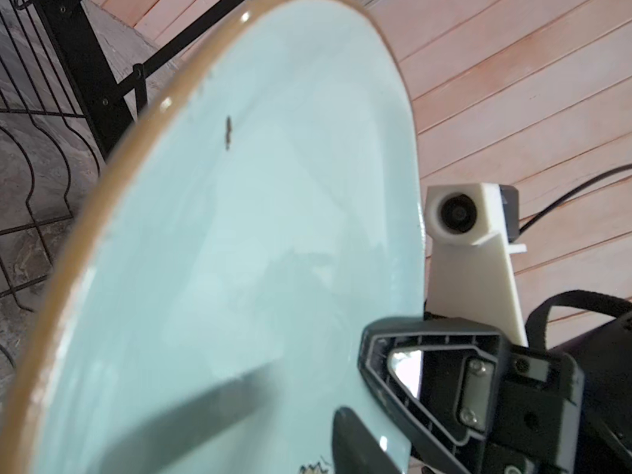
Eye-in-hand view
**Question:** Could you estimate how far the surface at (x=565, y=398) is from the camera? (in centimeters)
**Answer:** 21.1 cm

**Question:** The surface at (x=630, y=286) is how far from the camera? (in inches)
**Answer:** 26.8 in

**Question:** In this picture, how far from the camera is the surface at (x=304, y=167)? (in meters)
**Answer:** 0.103 m

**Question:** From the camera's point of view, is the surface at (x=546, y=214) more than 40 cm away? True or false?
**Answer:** true

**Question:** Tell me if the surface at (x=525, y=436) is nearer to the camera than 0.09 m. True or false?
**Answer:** false

